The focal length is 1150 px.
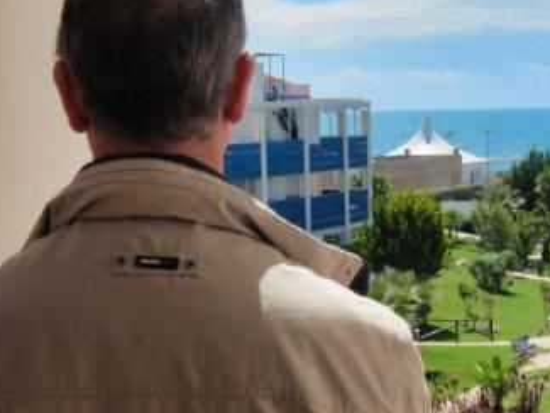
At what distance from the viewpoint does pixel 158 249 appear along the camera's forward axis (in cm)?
64

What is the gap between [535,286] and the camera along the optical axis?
433 inches

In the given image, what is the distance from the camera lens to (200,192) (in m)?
0.66

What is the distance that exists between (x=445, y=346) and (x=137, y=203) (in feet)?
32.0

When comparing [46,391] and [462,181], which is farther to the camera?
[462,181]

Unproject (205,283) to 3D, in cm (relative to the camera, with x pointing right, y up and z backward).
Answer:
(-4, -4, -62)

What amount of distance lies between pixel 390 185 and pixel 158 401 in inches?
393

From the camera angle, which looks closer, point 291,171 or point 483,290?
point 291,171

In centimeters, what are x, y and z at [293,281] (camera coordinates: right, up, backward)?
(1, -4, -64)

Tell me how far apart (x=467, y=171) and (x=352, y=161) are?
22.3 ft

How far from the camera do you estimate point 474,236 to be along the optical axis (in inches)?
430

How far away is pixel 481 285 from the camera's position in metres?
11.0

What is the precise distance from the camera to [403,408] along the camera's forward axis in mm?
640

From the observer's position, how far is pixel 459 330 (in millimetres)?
10519

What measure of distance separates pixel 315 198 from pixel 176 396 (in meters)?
5.47

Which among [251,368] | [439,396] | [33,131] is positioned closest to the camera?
[251,368]

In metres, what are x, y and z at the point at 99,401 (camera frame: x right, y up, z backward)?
(-0.09, -0.10, -0.61)

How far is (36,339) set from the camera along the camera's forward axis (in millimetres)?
621

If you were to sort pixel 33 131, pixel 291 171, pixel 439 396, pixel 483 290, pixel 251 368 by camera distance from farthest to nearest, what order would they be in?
pixel 483 290, pixel 439 396, pixel 291 171, pixel 33 131, pixel 251 368

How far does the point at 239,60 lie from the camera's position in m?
0.70

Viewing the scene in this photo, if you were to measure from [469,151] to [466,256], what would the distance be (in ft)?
15.5

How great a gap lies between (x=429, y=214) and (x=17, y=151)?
7.57m
